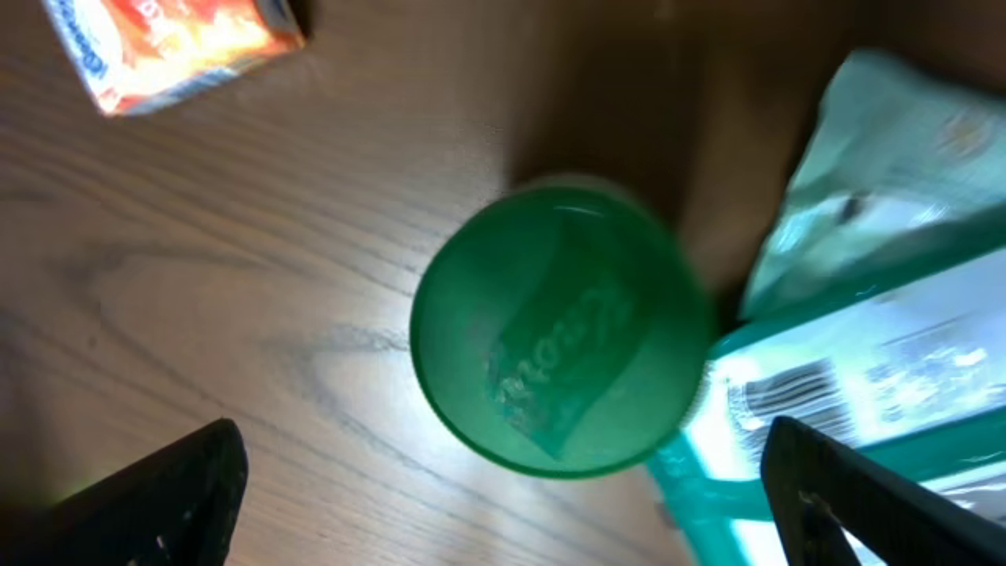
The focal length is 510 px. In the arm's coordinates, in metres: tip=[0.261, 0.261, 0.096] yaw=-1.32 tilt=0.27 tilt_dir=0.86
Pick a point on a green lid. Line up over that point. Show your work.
Green lid: pixel (563, 337)
Where the gripper would land: (512, 415)
Offset right in the image ≈ 0.010 m
Offset up in the image ≈ 0.020 m
Image right, in the arm's axes = (cos(yaw), sin(yaw)) = (cos(-1.32), sin(-1.32)) = (0.248, -0.969)
Image up, in the arm's axes = (-sin(yaw), cos(yaw)) = (0.969, 0.248)
Move = offset right × image right + offset up × image up = 0.010 × (0.248, -0.969) + 0.020 × (0.969, 0.248) = (0.022, -0.005) m
Goal = tip + move = (0.261, 0.261) + (0.022, -0.005) = (0.283, 0.256) m
Distance to move = √(0.022² + (-0.005)²) = 0.023 m
Already lined up (within 0.02 m)? 0.023 ≥ 0.02, so no
